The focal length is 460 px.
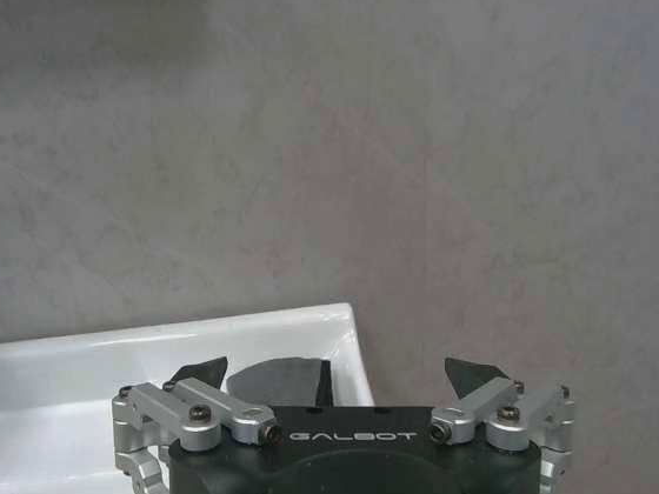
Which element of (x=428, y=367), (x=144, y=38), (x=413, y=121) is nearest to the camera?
(x=144, y=38)

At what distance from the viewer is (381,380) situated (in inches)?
21.33

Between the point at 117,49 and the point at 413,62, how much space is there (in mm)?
245

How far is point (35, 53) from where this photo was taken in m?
0.36

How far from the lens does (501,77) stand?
0.42 meters

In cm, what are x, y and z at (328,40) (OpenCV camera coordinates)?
(-0.1, -17.1, 38.3)

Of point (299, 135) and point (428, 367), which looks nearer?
point (299, 135)

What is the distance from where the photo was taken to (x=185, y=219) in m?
0.43

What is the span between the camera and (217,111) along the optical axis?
0.39 meters

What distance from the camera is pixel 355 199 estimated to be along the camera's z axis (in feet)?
1.46

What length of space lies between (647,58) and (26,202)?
578 millimetres

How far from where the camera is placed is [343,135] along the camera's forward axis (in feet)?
1.37

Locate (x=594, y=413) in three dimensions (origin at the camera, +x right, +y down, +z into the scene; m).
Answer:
(0.355, 0.223, 0.614)

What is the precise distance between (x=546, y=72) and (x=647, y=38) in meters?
0.09

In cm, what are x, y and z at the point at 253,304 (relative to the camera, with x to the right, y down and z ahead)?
(-8.0, 6.0, 47.6)

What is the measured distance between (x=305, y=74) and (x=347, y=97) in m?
0.04

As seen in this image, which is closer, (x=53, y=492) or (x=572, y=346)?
(x=53, y=492)

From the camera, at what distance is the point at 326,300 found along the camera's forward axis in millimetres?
487

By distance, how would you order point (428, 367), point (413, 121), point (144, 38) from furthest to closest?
point (428, 367)
point (413, 121)
point (144, 38)

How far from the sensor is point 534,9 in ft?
1.30

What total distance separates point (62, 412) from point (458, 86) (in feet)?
1.62

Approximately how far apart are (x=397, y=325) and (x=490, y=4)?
320 mm
